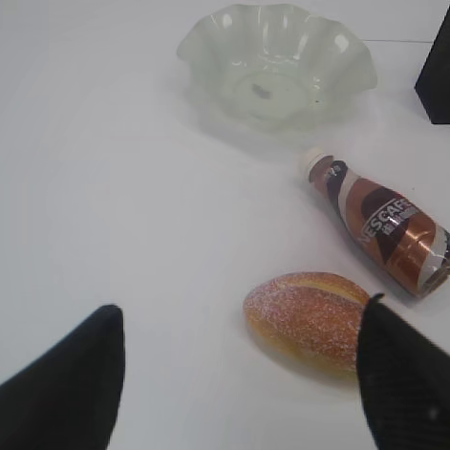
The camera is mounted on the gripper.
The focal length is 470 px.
The lateral shift required before the jaws line up with the bread located at x=310, y=316 is 1.9 inches right.
In the pointing direction, the distance still to close between the jaws and the bread located at x=310, y=316 is 6.7 inches.
